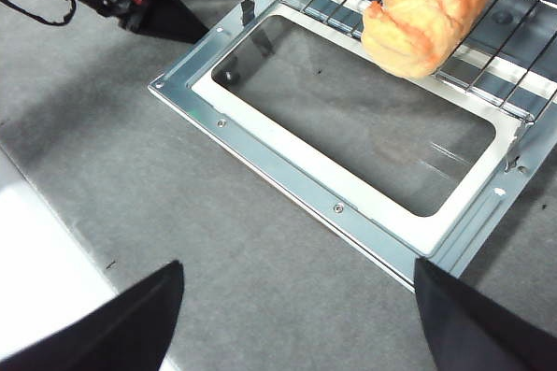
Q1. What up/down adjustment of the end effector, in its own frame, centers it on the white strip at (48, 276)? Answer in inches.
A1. 5.2 in down.

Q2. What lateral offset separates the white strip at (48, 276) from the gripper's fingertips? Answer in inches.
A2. 8.0 in left.

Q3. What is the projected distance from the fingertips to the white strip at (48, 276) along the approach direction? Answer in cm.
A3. 18.8 cm.

